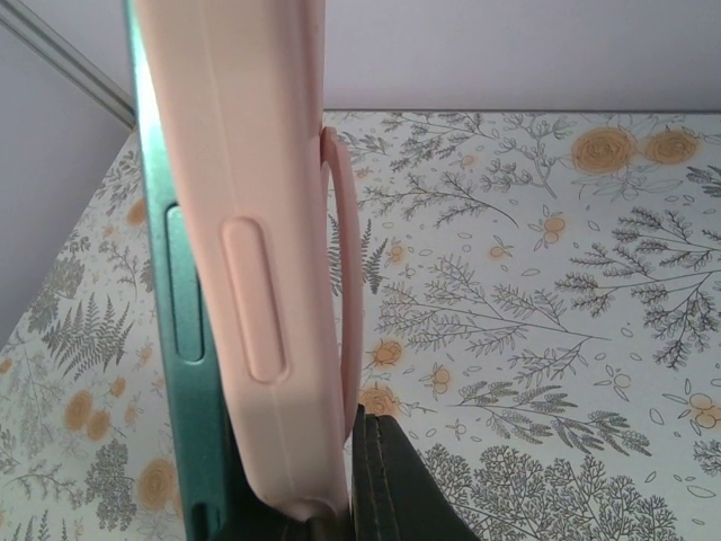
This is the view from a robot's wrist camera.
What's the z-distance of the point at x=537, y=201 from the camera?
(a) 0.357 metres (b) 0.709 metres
(a)
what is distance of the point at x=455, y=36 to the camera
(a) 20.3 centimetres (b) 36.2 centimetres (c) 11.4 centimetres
(b)
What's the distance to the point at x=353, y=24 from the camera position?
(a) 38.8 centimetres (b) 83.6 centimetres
(a)
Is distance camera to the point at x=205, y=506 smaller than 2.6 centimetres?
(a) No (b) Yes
(a)
